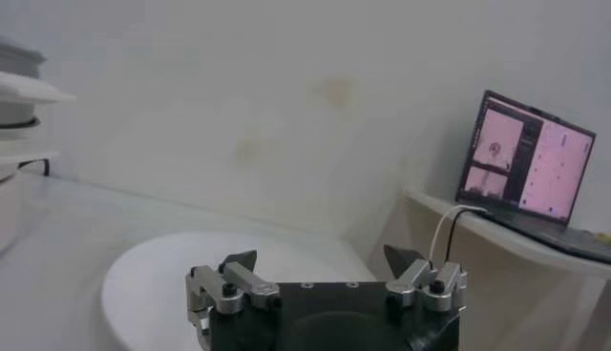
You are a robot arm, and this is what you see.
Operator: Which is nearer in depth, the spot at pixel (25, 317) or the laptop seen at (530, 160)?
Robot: The spot at pixel (25, 317)
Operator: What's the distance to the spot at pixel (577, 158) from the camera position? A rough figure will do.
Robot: Approximately 79 centimeters
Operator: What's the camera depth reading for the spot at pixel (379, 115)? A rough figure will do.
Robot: Approximately 71 centimeters
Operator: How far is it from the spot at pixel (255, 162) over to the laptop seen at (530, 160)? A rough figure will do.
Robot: Approximately 66 centimeters
